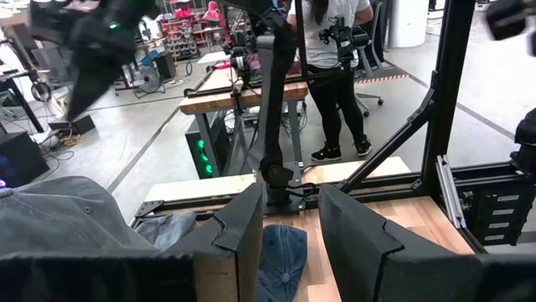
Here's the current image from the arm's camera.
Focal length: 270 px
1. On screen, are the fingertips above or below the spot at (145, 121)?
Below.
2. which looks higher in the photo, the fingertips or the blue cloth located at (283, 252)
The fingertips.
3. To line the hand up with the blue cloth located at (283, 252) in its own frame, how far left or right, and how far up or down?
Right: 0.02 metres, then down: 0.30 metres.
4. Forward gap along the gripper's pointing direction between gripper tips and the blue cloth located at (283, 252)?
0.33 metres.
